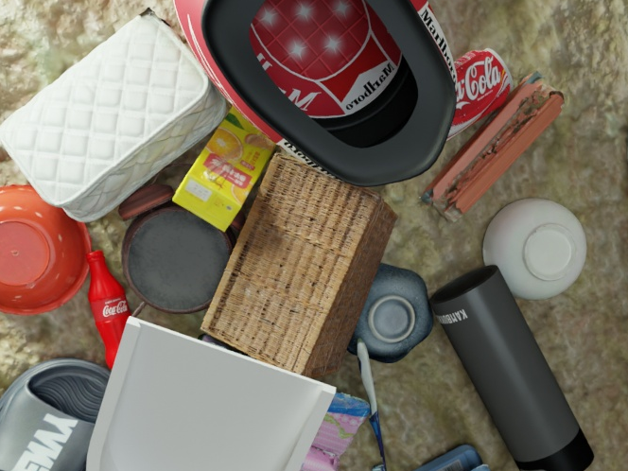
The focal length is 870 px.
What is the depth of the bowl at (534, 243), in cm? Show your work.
Edges: (482, 249), (586, 249)
Real span ≈ 11.3 cm
Span in the image = 586 − 482 = 104 px
Distance from the camera = focal length × real span / span in the image = 870 × 11.3 / 104 = 94.5 cm
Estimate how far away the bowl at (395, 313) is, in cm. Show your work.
Edges: (414, 271), (380, 362)
Real span ≈ 10.3 cm
Span in the image = √((414 − 380)² + (362 − 271)²) = 97 px
Distance from the camera = focal length × real span / span in the image = 870 × 10.3 / 97 = 92.4 cm
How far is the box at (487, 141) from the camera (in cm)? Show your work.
Edges: (550, 86), (437, 211)
Real span ≈ 17.9 cm
Span in the image = √((550 − 437)² + (211 − 86)²) = 169 px
Distance from the camera = focal length × real span / span in the image = 870 × 17.9 / 169 = 92.1 cm
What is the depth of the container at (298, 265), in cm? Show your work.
Edges: (339, 181), (262, 362)
Real span ≈ 19.2 cm
Span in the image = √((339 − 262)² + (362 − 181)²) = 197 px
Distance from the camera = focal length × real span / span in the image = 870 × 19.2 / 197 = 84.8 cm
